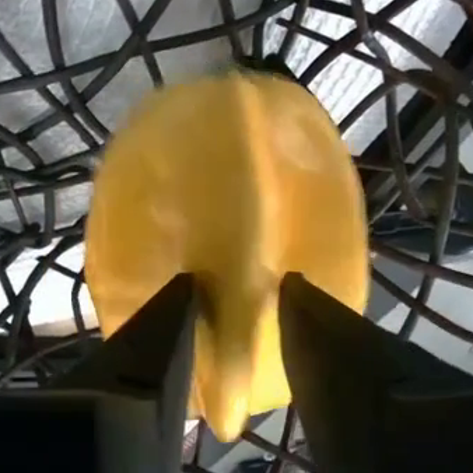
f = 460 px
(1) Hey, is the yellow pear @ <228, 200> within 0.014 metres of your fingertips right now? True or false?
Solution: False
